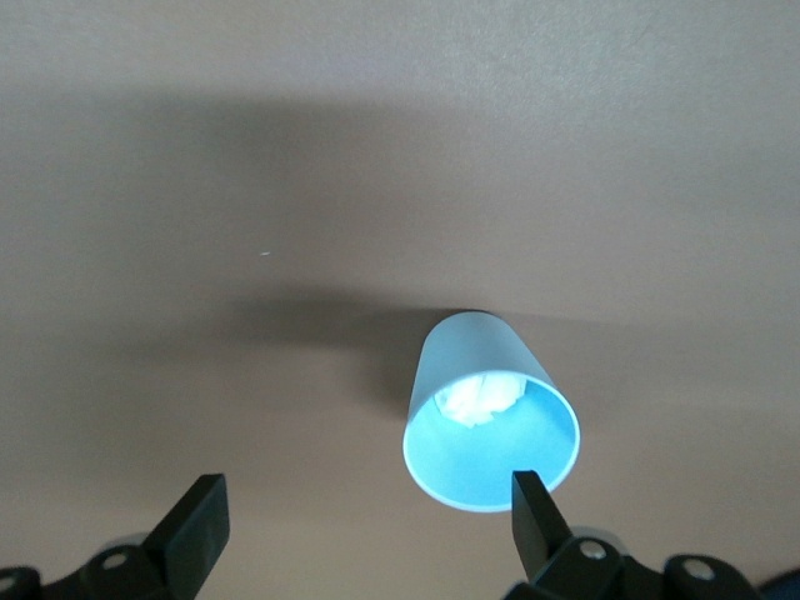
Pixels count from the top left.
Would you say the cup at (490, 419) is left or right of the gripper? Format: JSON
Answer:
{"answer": "right"}
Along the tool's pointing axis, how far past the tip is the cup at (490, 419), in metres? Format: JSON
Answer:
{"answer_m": 0.101}
